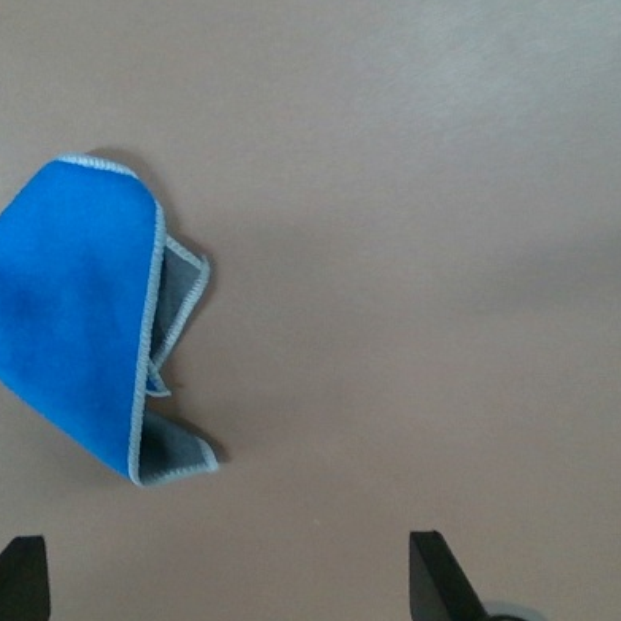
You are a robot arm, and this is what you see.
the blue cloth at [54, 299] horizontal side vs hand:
left
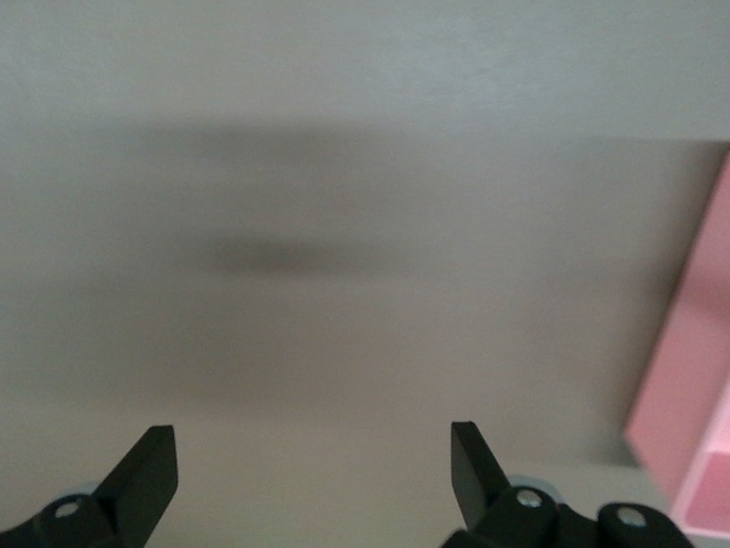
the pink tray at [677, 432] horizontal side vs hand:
right
